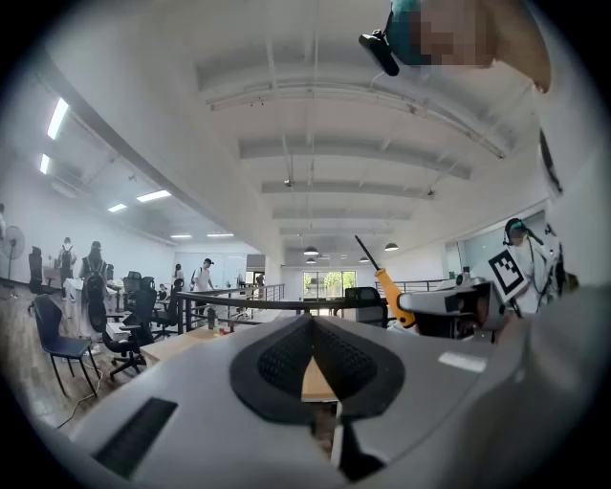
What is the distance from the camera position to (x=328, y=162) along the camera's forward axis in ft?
9.655

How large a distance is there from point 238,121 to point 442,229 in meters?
6.205

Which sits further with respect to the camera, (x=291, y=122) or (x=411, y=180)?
(x=411, y=180)

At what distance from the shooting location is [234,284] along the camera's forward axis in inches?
204.46

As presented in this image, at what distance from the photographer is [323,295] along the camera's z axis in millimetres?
6065

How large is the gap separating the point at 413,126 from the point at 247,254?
6.223 meters

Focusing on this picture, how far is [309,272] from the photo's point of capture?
632.2cm

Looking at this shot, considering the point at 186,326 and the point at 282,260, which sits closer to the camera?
the point at 186,326

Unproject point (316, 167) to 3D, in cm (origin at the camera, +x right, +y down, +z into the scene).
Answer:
(26.6, -180.0, 315.4)

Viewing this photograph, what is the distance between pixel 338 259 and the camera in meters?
6.499

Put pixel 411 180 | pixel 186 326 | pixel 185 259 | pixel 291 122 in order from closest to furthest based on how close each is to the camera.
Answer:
pixel 186 326, pixel 291 122, pixel 411 180, pixel 185 259

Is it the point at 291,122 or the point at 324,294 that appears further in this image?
the point at 324,294

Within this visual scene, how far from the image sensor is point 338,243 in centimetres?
667.1

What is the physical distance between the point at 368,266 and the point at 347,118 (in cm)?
594.5

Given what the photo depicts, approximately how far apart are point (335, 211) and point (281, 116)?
12.097 feet

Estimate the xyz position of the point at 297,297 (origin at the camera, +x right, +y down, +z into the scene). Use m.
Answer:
(-0.333, 2.275, 6.029)

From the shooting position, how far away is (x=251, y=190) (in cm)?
338.6

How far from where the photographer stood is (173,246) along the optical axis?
16.226 ft

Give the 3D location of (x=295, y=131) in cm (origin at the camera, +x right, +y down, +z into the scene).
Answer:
(-17.5, -199.8, 217.3)

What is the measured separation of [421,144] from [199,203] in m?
4.083

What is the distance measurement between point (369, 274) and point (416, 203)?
3.612 m

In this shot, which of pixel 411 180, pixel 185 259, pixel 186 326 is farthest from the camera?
pixel 185 259

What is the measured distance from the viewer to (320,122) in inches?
79.60
